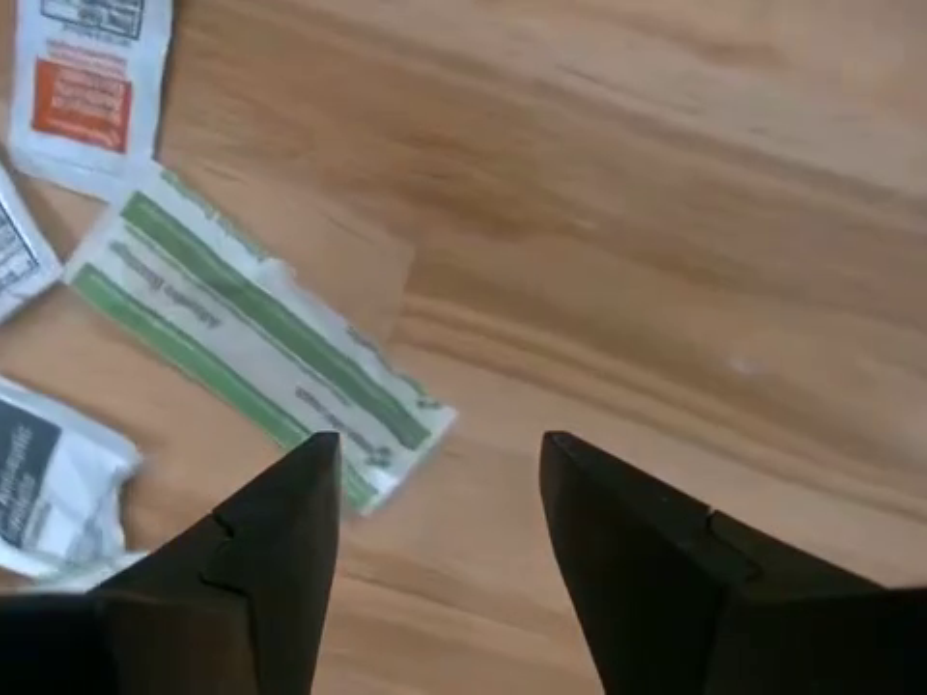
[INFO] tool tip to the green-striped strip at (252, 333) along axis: 3.7 centimeters
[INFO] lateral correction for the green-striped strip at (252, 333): left
